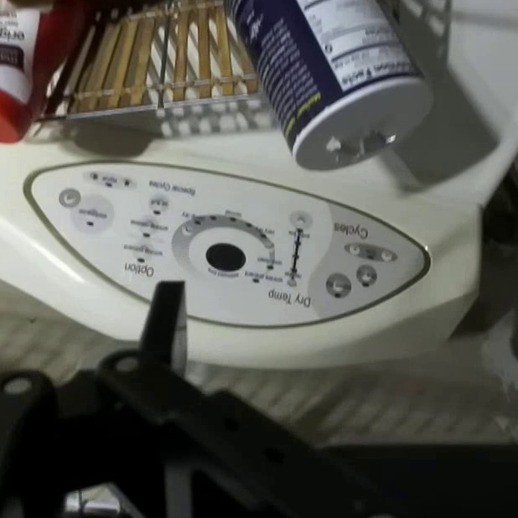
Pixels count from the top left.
**Question:** With the camera turning leftward, would whatever is at the centre of the current view leave the shot later or earlier than the red-capped bottle located at <2, 60>?
**Answer:** earlier

**Question:** If a push sent the tilted dark-blue canister sliding away from the red-capped bottle located at <2, 60>, which direction would it head from the camera's viewpoint, right or left?
**Answer:** right

